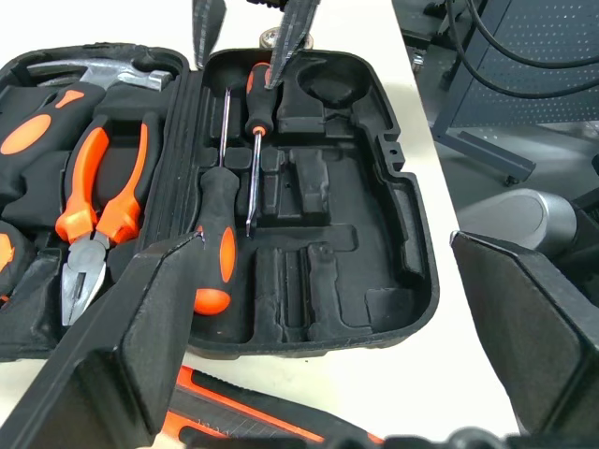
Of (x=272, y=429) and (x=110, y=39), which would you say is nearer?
(x=272, y=429)

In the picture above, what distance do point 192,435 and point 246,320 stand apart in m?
0.054

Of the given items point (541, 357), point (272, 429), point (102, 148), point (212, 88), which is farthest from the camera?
point (212, 88)

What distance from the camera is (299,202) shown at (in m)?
0.227

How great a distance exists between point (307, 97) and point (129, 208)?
0.491 ft

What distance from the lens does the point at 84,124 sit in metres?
0.253

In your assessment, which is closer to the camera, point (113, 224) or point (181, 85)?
point (113, 224)

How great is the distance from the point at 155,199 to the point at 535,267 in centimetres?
18.8

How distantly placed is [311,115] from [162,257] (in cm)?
21.0

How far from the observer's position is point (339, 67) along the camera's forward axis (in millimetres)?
307

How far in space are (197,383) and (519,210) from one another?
37.4 centimetres

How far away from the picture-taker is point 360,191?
24.9cm

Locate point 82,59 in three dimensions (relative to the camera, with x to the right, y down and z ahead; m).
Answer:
(-0.169, -0.132, 0.290)

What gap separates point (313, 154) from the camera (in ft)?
0.793

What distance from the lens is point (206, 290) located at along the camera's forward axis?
0.595ft

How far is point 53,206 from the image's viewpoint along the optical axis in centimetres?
21.0

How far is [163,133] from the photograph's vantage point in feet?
0.807

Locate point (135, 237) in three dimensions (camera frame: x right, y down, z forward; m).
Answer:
(-0.091, 0.006, 0.207)

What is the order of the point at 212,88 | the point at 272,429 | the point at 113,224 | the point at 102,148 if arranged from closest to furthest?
the point at 272,429
the point at 113,224
the point at 102,148
the point at 212,88

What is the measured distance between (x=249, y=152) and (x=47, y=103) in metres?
0.151

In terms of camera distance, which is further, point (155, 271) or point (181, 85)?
point (181, 85)

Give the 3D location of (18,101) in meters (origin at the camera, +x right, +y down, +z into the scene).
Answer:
(-0.194, -0.087, 0.256)

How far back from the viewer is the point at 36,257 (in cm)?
19.2
